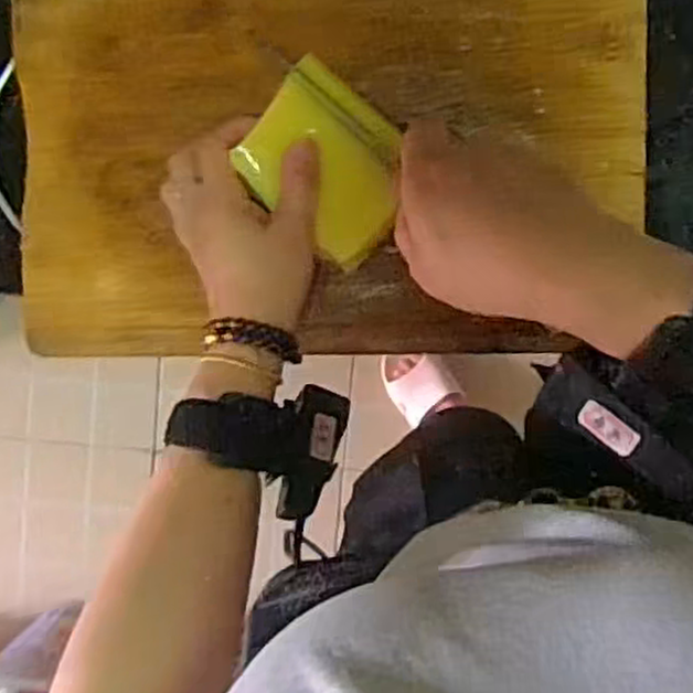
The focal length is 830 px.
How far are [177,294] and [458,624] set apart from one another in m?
0.315

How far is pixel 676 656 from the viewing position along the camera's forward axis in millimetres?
224

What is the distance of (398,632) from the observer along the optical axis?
264 mm

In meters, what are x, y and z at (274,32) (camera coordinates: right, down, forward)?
(-0.042, -0.188, 0.492)

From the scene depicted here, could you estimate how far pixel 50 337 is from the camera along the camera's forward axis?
0.518 meters

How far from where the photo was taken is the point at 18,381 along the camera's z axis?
4.333 feet

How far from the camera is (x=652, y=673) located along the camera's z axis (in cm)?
22.3

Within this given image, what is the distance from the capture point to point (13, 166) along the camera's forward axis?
0.530m

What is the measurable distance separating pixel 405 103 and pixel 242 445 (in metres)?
0.223

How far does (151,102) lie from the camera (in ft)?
1.649

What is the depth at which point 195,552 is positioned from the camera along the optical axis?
0.401m

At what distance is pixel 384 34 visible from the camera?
0.491 meters

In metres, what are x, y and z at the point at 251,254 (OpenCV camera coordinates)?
(-0.050, -0.050, 0.442)

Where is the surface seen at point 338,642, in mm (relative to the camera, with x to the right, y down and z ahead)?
(-2, 93, 266)

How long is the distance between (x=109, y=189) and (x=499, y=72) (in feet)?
0.809
